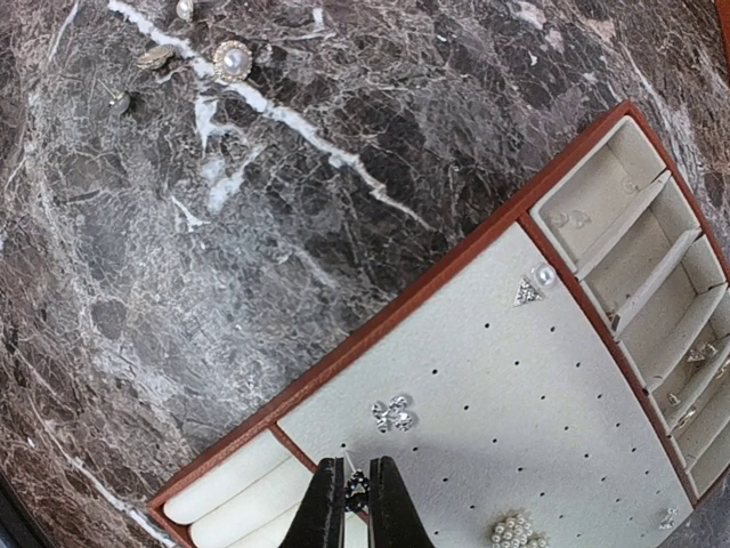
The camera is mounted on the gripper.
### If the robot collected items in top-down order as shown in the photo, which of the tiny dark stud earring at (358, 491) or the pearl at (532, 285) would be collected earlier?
the pearl

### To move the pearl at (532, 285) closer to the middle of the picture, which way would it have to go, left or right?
left

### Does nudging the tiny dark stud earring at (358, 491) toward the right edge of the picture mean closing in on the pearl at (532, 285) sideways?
yes

